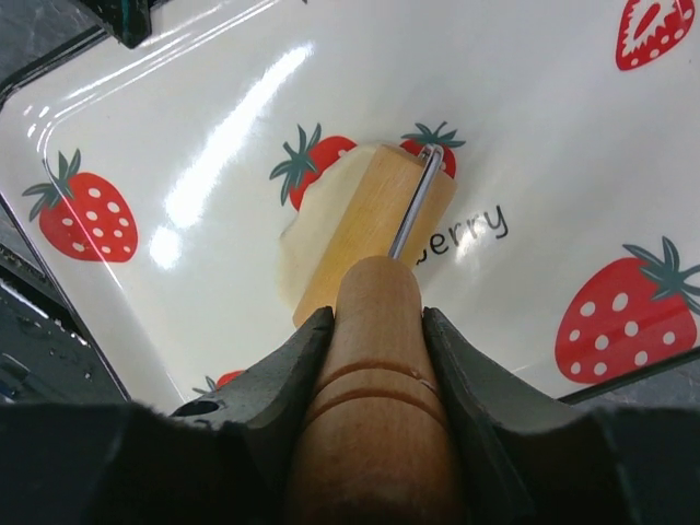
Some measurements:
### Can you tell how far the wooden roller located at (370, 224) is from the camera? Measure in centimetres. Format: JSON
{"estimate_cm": 21.8}

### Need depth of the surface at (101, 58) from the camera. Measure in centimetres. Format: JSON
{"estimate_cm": 24.1}

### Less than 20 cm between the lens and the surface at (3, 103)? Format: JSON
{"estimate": false}

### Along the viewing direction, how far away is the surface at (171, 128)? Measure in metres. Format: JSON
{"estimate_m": 0.246}

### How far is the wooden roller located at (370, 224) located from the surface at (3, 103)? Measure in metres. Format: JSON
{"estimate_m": 0.195}

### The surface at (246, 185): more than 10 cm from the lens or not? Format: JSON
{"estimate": true}

